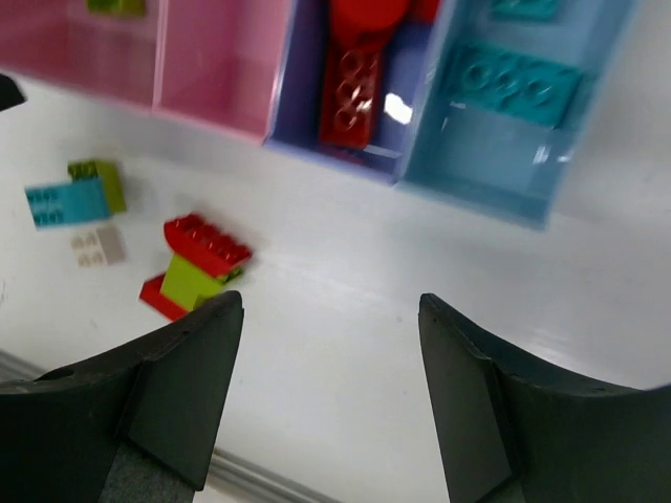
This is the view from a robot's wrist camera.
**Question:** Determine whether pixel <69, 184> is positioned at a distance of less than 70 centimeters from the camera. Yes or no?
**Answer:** yes

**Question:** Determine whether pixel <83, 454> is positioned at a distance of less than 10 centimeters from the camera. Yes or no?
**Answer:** yes

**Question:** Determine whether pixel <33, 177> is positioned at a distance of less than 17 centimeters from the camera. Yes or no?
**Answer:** no

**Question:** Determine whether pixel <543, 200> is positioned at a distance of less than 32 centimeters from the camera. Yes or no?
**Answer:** yes

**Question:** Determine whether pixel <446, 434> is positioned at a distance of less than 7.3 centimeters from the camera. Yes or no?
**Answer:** no

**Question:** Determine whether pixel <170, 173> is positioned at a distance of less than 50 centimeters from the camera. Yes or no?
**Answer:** yes

